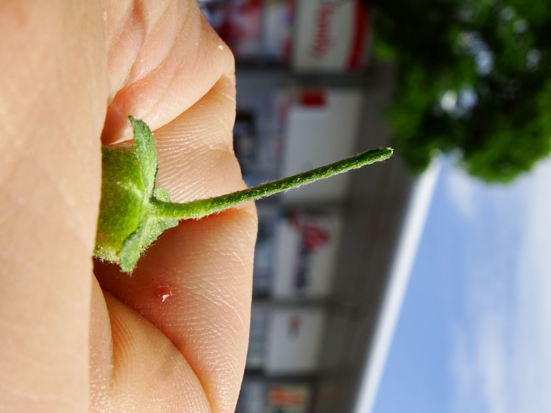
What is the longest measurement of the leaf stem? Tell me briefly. Tip to tip, the leaf stem measures about 2.7 centimetres.
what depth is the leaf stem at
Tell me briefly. The leaf stem has a depth from the camera of 7.4 centimetres.
